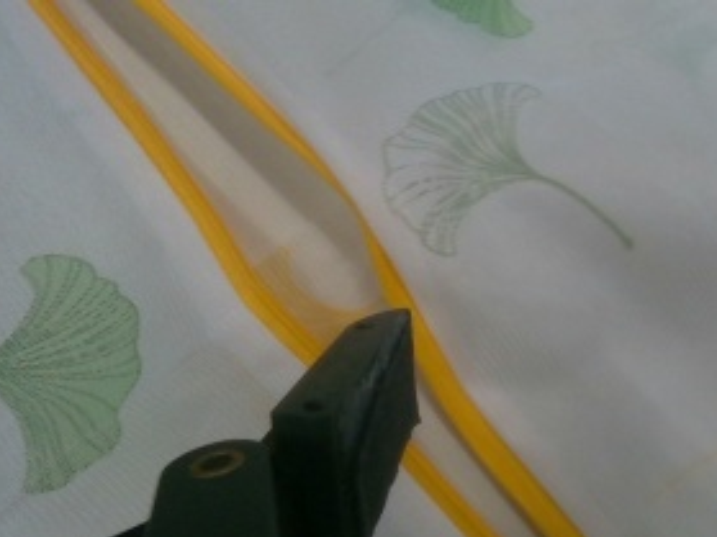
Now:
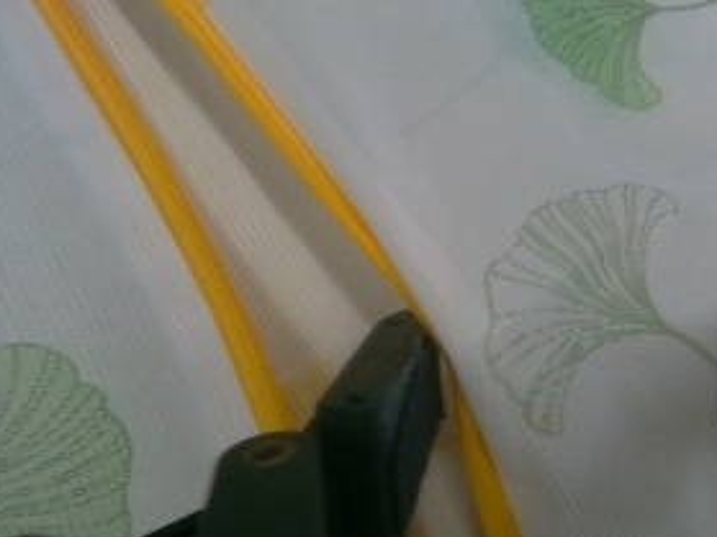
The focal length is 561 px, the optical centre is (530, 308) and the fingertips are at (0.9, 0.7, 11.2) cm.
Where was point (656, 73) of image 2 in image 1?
[527, 9]
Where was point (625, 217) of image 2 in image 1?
[496, 102]
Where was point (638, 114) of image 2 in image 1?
[514, 40]
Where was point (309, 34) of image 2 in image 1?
[250, 19]
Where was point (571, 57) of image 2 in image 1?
[457, 6]
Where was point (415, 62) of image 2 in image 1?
[334, 29]
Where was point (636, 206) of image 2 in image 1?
[504, 95]
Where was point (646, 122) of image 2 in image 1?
[520, 44]
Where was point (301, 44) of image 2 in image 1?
[245, 27]
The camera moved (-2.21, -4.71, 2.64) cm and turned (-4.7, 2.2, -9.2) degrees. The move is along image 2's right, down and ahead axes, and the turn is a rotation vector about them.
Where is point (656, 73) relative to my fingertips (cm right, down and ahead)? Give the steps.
Same point in image 1: (527, 9)
Lens distortion: small
Corrected for the turn = (527, 9) rotated by (4.7, -2.2, 9.2) degrees = (559, -51)
Shift in y = -51 - 73 = -124 px
Pixels from centre = -51 - 308 = -359 px
Depth = (focal length × move down - pixels from centre × move ahead) / shift = (561 × (-4.71) - (-359) × 2.64) / (-124) = (-2642.31 - (-947.76)) / (-124) = -1694.55 / (-124) = 13.7 cm
Right of the camera = (x - centre x) × depth / focal length = (656 - 530) × 13.7 / 561 = 3.1 cm
Down from the camera = (y - centre y) × depth / focal length = (73 - 308) × 13.7 / 561 = -5.7 cm
From the fingertips = (right, down, depth) - fingertips = (3.1, -5.7, 13.7) - (0.9, 0.7, 11.2) = (2.2, -6.4, 2.5) cm
Would closing now pinch that exact spot? no
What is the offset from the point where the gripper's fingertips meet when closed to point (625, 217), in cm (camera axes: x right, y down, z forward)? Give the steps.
Same point in image 1: (496, 102)
Lens distortion: small
Corrected for the turn = (496, 102) rotated by (4.7, -2.2, 9.2) degrees = (511, 43)
Shift in y = 43 - 217 = -174 px
Pixels from centre = 43 - 308 = -265 px
Depth = (focal length × move down - pixels from centre × move ahead) / shift = (561 × (-4.71) - (-265) × 2.64) / (-174) = (-2642.31 - (-699.6)) / (-174) = -1942.71 / (-174) = 11.2 cm
Right of the camera = (x - centre x) × depth / focal length = (625 - 530) × 11.2 / 561 = 1.9 cm
Down from the camera = (y - centre y) × depth / focal length = (217 - 308) × 11.2 / 561 = -1.8 cm
From the fingertips = (right, down, depth) - fingertips = (1.9, -1.8, 11.2) - (0.9, 0.7, 11.2) = (1.0, -2.5, 0.0) cm
Would closing now pinch that exact spot? no
